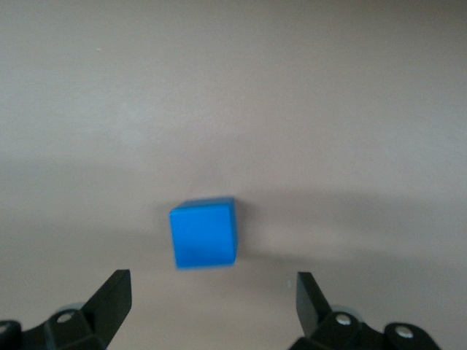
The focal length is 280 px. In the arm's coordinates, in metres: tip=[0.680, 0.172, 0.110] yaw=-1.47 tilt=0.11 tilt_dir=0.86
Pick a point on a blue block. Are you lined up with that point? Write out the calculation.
Blue block: pixel (203, 225)
Spot straight below the gripper: (226, 247)
Error right in the picture ≈ -0.019 m
Error up in the picture ≈ 0.019 m
Picture right, in the arm's axes = (cos(yaw), sin(yaw)) = (cos(-1.47), sin(-1.47)) = (0.101, -0.995)
Picture up, in the arm's axes = (-sin(yaw), cos(yaw)) = (0.995, 0.101)
Move = error right × picture right + error up × picture up = -0.019 × (0.101, -0.995) + 0.019 × (0.995, 0.101) = (0.017, 0.021) m
Goal = tip + move = (0.680, 0.172) + (0.017, 0.021) = (0.697, 0.193) m
Length of the move = √(0.017² + 0.021²) = 0.027 m
Lined up (within 0.02 m)? 0.027 ≥ 0.02, so no
